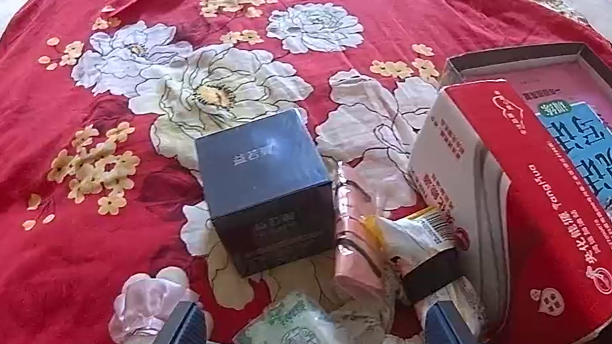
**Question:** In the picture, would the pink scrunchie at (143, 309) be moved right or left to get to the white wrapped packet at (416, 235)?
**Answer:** Right

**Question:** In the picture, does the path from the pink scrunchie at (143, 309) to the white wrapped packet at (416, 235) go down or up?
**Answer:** Up

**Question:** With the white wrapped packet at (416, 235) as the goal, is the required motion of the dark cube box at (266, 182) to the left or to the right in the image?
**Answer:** Right

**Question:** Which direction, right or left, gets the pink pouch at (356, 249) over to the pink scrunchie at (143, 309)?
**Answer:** Left

